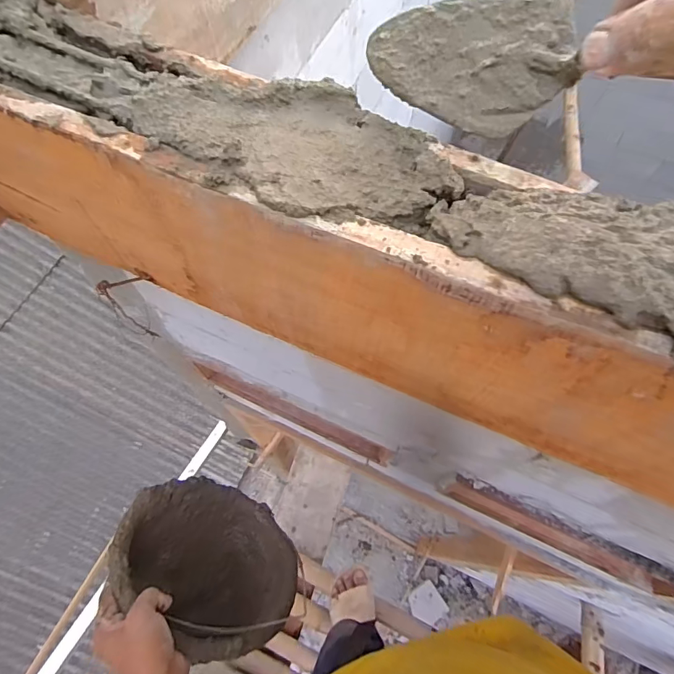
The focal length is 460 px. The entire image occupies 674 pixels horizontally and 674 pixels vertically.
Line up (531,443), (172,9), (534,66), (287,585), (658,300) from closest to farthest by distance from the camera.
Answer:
(658,300) → (534,66) → (531,443) → (172,9) → (287,585)

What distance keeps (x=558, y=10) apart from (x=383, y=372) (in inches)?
10.85

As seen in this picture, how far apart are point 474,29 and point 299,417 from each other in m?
0.68

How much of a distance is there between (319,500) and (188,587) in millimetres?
819

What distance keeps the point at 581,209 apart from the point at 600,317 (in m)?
0.07

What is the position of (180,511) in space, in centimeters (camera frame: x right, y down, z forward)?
(-23.3, 25.9, 68.7)

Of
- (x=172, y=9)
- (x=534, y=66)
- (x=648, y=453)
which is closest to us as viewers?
(x=534, y=66)

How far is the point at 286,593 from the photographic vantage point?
639 millimetres

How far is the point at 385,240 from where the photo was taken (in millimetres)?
267

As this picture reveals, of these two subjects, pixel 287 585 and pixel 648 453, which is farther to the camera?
pixel 287 585

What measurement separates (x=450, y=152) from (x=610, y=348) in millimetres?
164

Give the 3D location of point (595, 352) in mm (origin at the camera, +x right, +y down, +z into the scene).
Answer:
(144, 9, 259)

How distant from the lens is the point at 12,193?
0.45 metres

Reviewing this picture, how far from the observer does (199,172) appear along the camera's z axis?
28.8 centimetres

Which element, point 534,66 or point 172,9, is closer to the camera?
point 534,66

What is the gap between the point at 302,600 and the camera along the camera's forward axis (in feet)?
4.58

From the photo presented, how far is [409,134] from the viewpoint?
0.32 m

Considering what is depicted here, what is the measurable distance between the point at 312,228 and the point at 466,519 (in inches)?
35.76

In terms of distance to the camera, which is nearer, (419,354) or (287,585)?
(419,354)

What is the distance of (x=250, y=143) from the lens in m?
0.30

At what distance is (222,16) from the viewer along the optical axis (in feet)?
1.89

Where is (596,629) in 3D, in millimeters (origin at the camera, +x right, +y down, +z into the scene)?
(772, 871, 1376)

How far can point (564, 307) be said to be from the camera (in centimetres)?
24.9
